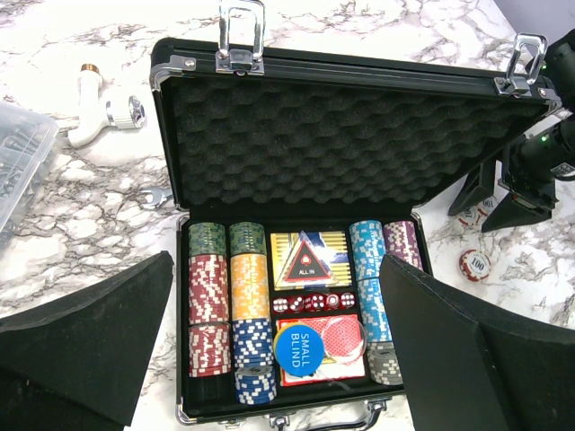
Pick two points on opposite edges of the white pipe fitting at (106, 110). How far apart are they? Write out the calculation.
True span ≈ 7.3 cm
Edges: (80, 105), (143, 118)
Span in the image = √((143 - 80)² + (118 - 105)²) = 64 px
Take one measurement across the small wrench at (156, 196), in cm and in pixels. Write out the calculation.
True span ≈ 2.7 cm
Edges: (155, 186), (158, 207)
Span in the image = √((158 - 155)² + (207 - 186)²) = 21 px
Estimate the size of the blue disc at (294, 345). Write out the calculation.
True span ≈ 5.0 cm
Edges: (281, 332), (317, 368)
Span in the image = √((317 - 281)² + (368 - 332)²) = 51 px
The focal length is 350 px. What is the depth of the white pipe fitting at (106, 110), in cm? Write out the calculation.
Distance from the camera = focal length × true span / span in the image = 350 × 7.3 / 64 = 39.9 cm
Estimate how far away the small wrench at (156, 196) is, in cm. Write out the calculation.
Distance from the camera = focal length × true span / span in the image = 350 × 2.7 / 21 = 45.0 cm
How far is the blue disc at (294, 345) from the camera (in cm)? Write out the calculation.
Distance from the camera = focal length × true span / span in the image = 350 × 5.0 / 51 = 34.3 cm
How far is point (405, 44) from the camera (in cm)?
60.2
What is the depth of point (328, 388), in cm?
35.9
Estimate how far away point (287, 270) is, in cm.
38.7
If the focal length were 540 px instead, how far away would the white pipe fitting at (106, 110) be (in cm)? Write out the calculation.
Distance from the camera = focal length × true span / span in the image = 540 × 7.3 / 64 = 61.6 cm
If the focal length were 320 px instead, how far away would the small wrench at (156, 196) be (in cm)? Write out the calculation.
Distance from the camera = focal length × true span / span in the image = 320 × 2.7 / 21 = 41.1 cm
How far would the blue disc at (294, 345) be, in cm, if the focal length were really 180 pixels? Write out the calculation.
Distance from the camera = focal length × true span / span in the image = 180 × 5.0 / 51 = 17.6 cm
